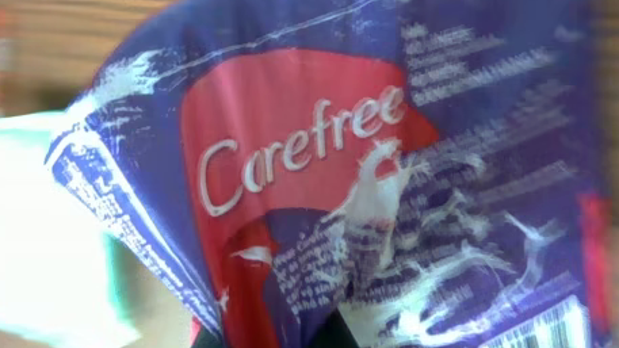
The point at column 98, row 2 appears at a camera distance of 0.22 meters.
The camera is separated from the point at column 127, row 19 by 0.22 meters.
The camera sees the point at column 99, row 331 at a depth of 0.24 meters.
